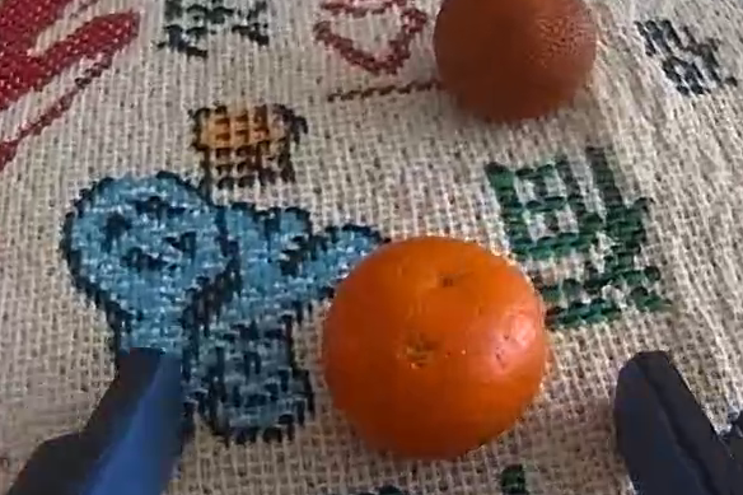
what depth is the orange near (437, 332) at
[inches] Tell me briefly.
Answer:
Looking through the camera, the orange near (437, 332) is about 4.1 in away.
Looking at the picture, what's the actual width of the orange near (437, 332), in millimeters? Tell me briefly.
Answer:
To fit around the orange near (437, 332), the fingers should spread 31 mm.
